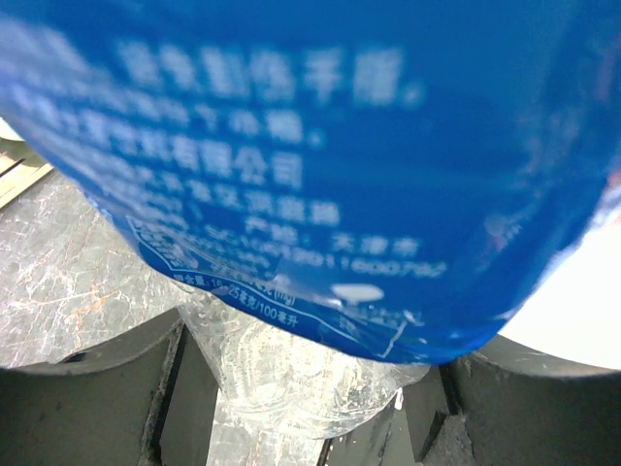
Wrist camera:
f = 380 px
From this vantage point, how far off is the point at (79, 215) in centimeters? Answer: 47.0
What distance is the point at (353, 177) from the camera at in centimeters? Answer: 4.6
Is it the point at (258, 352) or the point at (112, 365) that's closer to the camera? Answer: point at (112, 365)
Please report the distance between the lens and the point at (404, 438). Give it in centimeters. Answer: 44.1
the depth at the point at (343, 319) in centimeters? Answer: 6.6
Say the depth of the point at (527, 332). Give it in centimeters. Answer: 54.0
